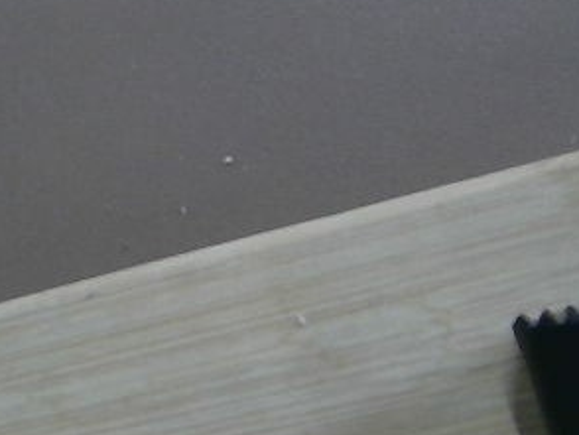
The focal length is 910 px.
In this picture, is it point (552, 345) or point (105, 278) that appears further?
point (105, 278)

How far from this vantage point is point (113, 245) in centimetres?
20.5

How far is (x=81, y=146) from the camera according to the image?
0.208 metres

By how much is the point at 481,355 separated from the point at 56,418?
8.3 cm

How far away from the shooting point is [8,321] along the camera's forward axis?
0.185 meters

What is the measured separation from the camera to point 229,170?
20.3cm

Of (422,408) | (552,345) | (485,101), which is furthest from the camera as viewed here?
(485,101)

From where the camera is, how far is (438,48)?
0.201m

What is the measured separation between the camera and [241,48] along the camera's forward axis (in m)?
0.206

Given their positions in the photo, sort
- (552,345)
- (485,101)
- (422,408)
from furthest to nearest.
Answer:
(485,101) > (422,408) > (552,345)

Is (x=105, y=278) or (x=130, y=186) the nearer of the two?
(x=105, y=278)

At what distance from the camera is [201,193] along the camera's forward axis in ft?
0.668

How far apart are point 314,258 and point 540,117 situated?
0.058m

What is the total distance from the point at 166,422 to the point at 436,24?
10.2cm

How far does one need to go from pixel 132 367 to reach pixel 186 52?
7.3 centimetres

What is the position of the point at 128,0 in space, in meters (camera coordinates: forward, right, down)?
(0.211, -0.038, -0.051)

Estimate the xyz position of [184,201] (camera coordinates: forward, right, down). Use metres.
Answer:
(0.204, -0.024, -0.003)

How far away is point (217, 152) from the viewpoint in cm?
20.4

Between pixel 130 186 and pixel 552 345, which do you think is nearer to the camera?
pixel 552 345

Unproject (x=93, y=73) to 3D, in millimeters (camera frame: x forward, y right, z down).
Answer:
(210, -46, -34)

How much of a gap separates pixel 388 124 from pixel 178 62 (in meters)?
0.050

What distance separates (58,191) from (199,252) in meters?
0.045

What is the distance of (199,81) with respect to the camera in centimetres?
20.7
